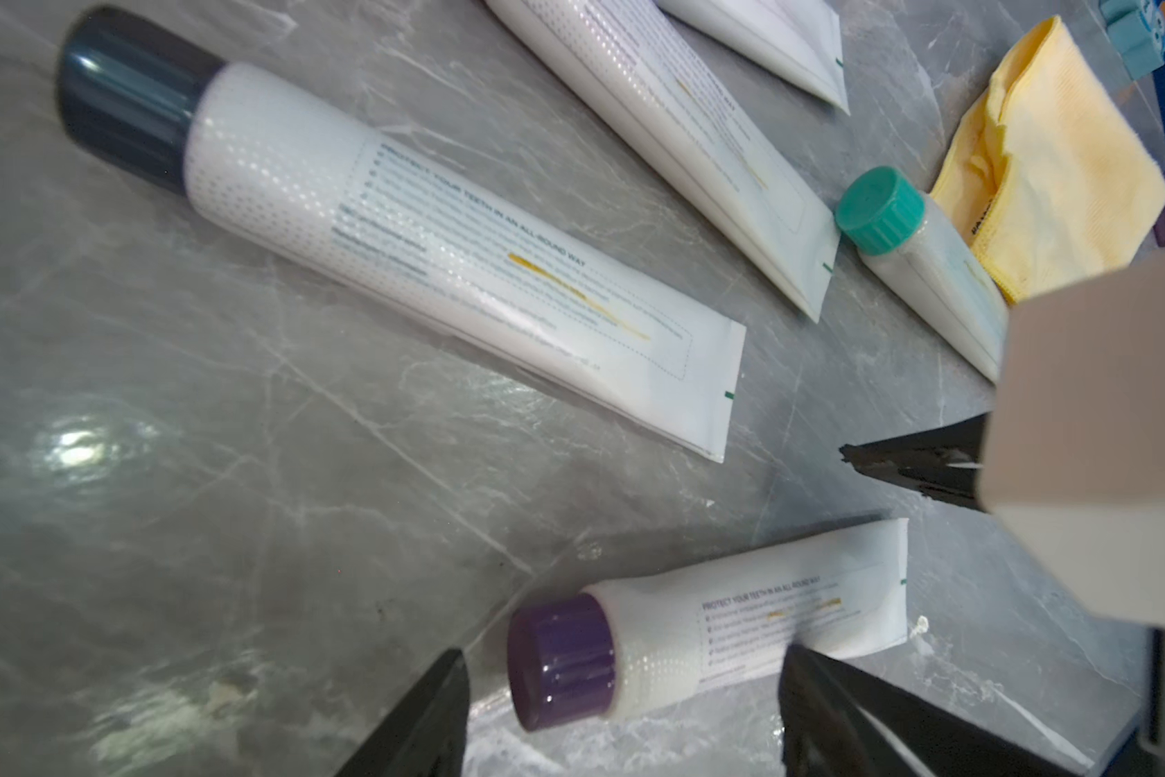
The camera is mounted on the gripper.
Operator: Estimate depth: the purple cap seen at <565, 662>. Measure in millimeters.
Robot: 114
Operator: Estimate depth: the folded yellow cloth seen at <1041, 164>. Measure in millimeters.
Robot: 275
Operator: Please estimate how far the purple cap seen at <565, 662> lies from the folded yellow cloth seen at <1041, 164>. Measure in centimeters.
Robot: 36.3
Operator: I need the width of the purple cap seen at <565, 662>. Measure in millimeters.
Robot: 27
